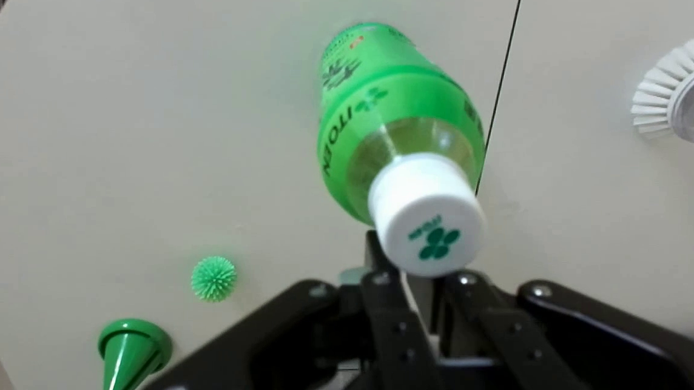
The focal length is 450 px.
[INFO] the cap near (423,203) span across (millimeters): 29
